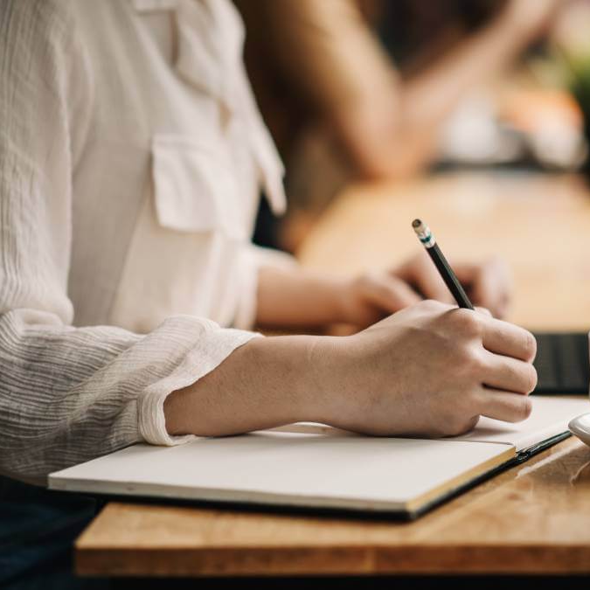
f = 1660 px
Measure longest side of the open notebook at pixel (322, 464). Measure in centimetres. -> Approximately 31.7cm.
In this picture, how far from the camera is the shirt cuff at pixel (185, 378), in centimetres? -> Roughly 107.1cm from the viewpoint.
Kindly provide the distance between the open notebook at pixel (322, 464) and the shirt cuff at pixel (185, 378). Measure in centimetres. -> Estimated: 12.1cm.
